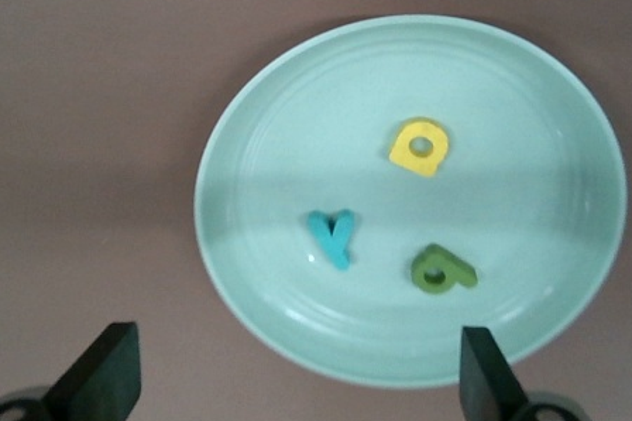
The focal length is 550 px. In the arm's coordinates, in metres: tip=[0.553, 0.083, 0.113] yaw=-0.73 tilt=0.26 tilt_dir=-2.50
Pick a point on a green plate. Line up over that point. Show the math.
Green plate: pixel (526, 153)
Spot straight below the gripper: (328, 176)
Offset right in the image ≈ 0.095 m
Offset up in the image ≈ 0.014 m
Image right, in the arm's axes = (cos(yaw), sin(yaw)) = (cos(-0.73), sin(-0.73)) = (0.745, -0.667)
Image up, in the arm's axes = (-sin(yaw), cos(yaw)) = (0.667, 0.745)
Move = offset right * image right + offset up * image up = 0.095 * (0.745, -0.667) + 0.014 * (0.667, 0.745) = (0.080, -0.053) m
New position = tip + move = (0.553, 0.083) + (0.080, -0.053) = (0.633, 0.030) m
Distance to move = sqrt(0.080^2 + (-0.053)^2) = 0.096 m
Lined up before the move (within 0.02 m)? 0.096 >= 0.02, so no
